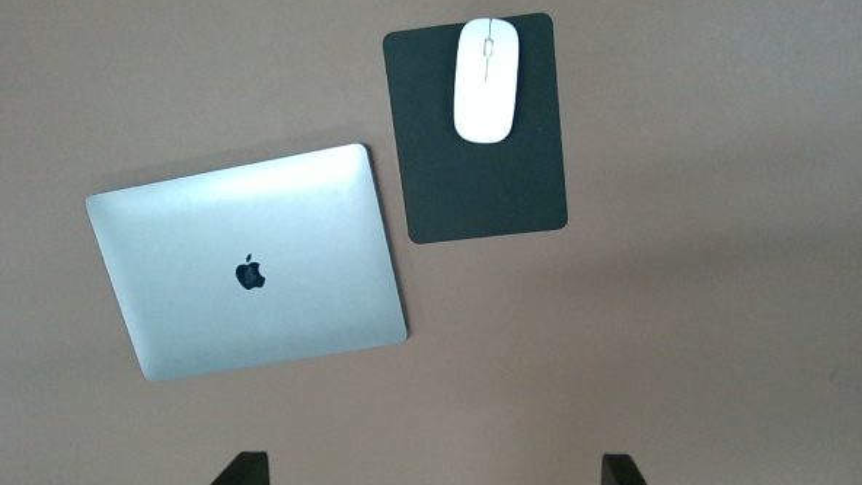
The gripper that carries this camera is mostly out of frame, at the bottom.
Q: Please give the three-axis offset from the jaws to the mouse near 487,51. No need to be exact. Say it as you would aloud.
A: Right: two centimetres, up: twenty-three centimetres, forward: thirty-eight centimetres.
